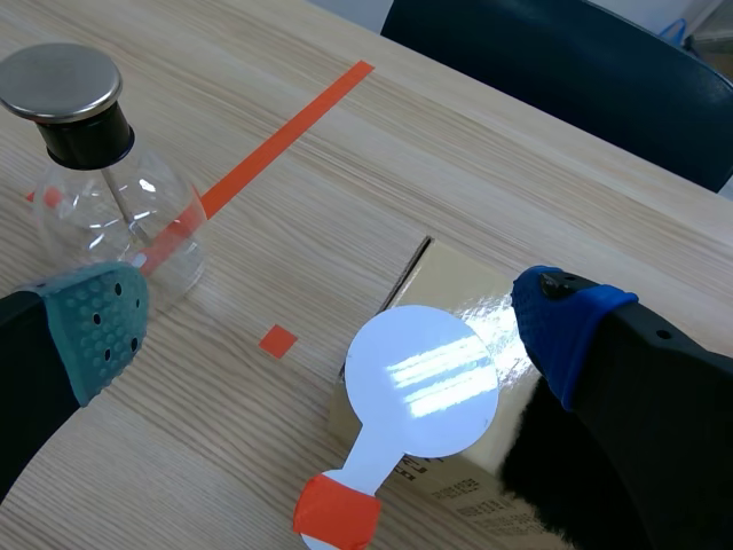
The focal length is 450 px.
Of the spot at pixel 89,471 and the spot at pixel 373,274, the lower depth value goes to the spot at pixel 89,471.
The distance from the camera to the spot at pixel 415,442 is 192 millimeters.
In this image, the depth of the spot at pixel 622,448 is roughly 78 millimeters.
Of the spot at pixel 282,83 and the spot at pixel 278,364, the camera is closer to the spot at pixel 278,364.
